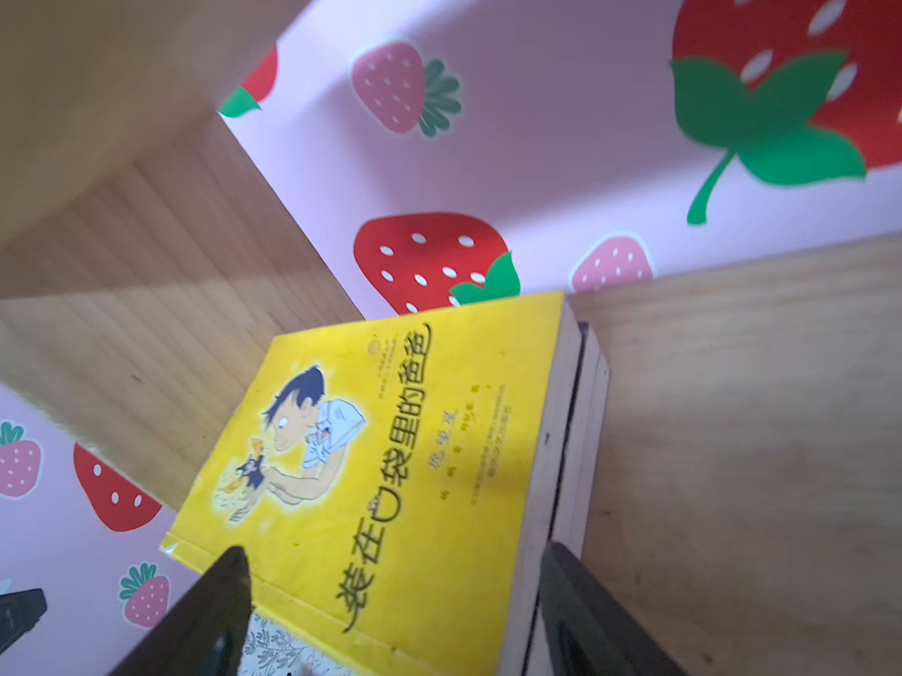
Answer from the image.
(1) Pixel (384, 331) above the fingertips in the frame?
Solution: yes
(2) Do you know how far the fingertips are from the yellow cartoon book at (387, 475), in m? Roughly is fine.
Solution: 0.07
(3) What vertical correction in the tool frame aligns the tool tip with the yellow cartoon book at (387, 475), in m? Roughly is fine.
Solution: down by 0.03
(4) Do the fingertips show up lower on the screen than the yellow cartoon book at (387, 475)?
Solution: yes
